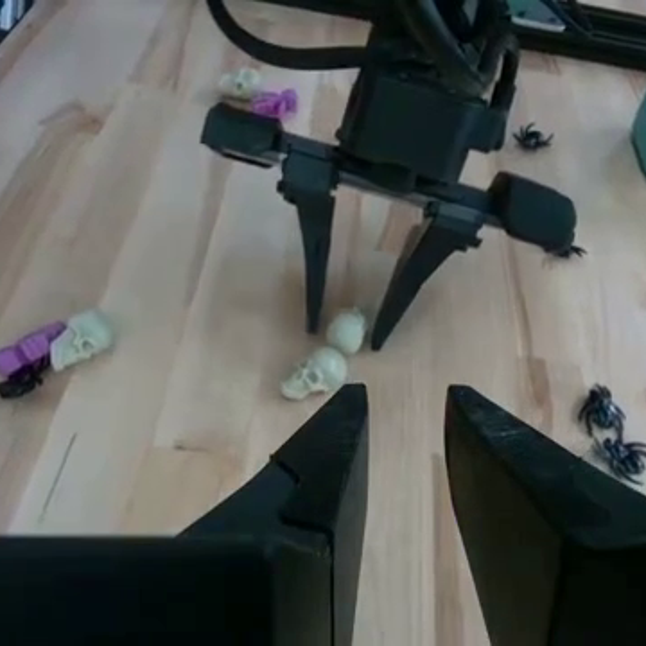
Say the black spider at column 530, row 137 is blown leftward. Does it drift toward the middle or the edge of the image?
the middle
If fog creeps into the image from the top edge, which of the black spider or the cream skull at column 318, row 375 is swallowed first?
the black spider
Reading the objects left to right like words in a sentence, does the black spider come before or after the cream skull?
after
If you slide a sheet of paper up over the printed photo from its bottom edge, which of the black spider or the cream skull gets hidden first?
the cream skull
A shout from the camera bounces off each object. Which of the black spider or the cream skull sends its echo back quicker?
the cream skull
